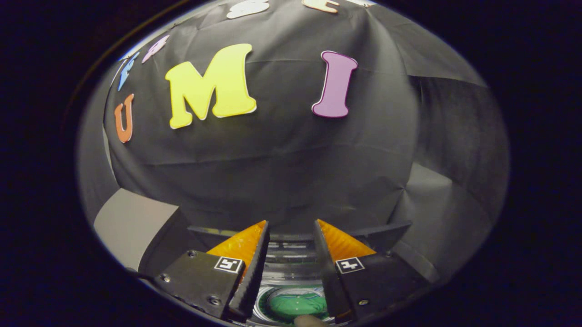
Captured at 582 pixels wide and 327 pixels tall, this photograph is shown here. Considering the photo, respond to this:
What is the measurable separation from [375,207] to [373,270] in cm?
64.7

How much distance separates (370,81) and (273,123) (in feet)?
1.271

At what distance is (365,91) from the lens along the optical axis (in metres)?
0.408

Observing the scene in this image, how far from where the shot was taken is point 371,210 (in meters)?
0.612

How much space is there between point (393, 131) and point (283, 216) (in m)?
0.626

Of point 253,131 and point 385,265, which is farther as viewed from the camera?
point 253,131

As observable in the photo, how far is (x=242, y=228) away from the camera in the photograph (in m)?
0.687

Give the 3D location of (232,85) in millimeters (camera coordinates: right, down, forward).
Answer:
(-178, -276, 332)

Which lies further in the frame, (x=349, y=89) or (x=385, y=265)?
(x=349, y=89)

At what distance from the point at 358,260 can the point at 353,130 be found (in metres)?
0.505

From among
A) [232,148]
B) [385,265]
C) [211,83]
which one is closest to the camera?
[385,265]

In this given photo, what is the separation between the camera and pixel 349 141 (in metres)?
0.509

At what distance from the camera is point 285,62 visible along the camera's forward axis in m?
0.332

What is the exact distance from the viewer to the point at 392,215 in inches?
21.84

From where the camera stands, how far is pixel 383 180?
1.754ft

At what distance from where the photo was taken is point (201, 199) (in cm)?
58.6

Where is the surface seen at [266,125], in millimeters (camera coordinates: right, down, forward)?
(-87, -157, 435)

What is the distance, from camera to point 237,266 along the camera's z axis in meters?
0.062

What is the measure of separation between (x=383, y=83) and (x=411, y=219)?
2.048 ft

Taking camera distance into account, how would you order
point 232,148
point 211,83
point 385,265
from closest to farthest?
point 385,265
point 211,83
point 232,148

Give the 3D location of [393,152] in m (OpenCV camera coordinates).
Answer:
(0.372, -0.073, 0.475)

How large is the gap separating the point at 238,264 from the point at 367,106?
22.30 inches
